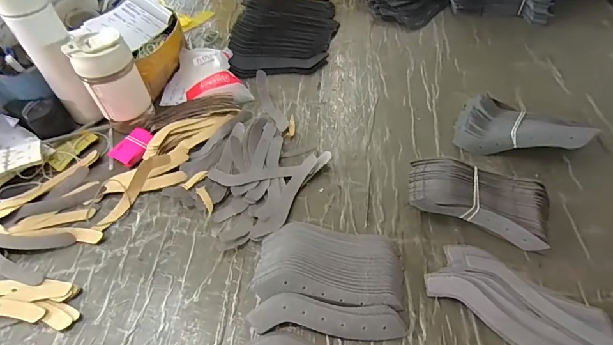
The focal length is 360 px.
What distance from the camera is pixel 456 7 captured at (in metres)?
0.811

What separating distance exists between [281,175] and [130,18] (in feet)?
1.457

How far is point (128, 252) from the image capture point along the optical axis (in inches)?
18.37

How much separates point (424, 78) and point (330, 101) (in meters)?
0.188

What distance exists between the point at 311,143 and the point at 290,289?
0.255m

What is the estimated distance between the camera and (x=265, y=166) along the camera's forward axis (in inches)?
21.48

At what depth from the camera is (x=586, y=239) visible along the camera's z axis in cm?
46.2

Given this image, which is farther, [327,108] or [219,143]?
[327,108]

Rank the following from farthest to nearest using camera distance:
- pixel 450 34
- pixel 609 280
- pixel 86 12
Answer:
1. pixel 450 34
2. pixel 86 12
3. pixel 609 280

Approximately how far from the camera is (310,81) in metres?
0.685

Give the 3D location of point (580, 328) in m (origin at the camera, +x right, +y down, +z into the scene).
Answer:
(0.287, 0.164, 0.381)

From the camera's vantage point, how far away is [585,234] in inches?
18.34

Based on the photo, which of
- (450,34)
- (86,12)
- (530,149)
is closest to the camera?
(530,149)

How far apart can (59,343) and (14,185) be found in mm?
274

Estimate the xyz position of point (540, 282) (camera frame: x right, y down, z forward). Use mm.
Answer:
(275, 130, 426)

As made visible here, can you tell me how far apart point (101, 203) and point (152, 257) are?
0.432 feet

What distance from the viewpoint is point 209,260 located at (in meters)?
0.456

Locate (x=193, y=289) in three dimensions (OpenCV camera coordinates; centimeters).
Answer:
(-14.0, 14.4, 43.6)

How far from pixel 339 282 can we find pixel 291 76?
42.3 centimetres

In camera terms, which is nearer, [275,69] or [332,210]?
[332,210]

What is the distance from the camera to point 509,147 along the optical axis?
0.538 metres

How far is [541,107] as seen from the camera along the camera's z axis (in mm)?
605

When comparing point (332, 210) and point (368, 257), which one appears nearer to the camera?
point (368, 257)
